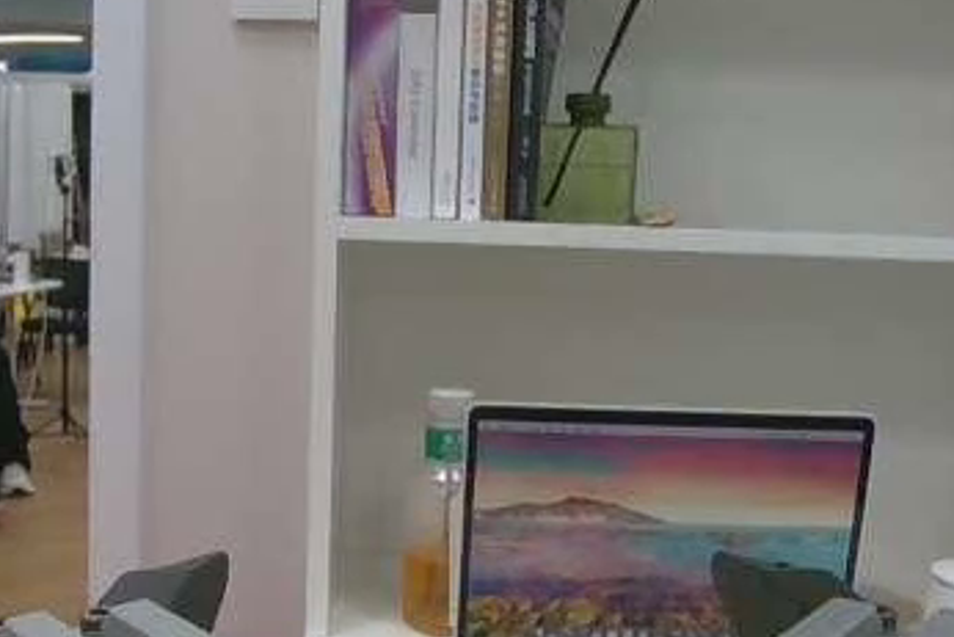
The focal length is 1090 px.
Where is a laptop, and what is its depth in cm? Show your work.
Location: (663, 539)
Endpoints: (460, 532), (857, 544)
Span in the image = sqrt((857 - 460)**2 + (544 - 532)**2) = 397 px
Physical span ~ 29.8 cm
Distance from the camera = focal length * physical span / span in the image = 1090 * 29.8 / 397 = 81.8 cm
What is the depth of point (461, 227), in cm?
85.0
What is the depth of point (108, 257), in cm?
108.1
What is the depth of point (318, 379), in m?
0.86
